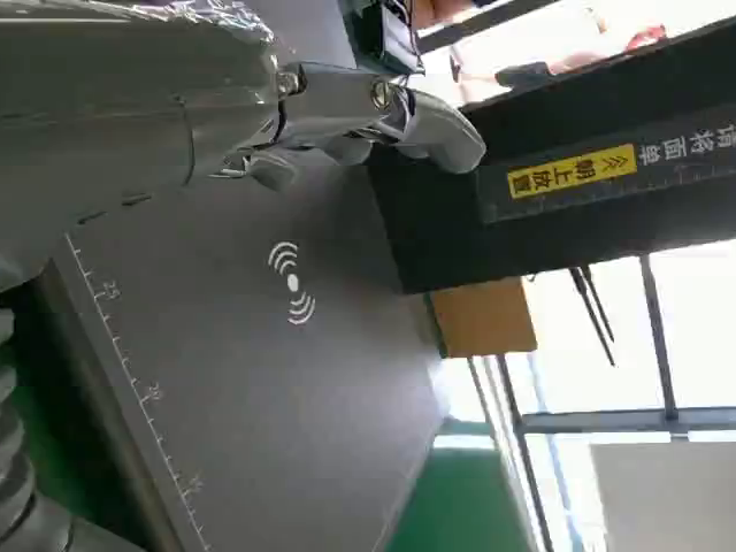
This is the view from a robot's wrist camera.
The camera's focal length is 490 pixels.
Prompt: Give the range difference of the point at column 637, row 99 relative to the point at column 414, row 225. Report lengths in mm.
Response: Approximately -79 millimetres.

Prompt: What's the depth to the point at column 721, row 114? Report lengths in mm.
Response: Approximately 308 millimetres.

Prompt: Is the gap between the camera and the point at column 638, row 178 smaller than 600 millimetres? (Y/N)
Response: Y.

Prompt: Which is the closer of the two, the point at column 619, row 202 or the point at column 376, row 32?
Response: The point at column 619, row 202.

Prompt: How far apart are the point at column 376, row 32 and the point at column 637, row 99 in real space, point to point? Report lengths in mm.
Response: Approximately 279 millimetres.

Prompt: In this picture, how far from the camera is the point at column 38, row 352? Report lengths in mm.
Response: Approximately 162 millimetres.

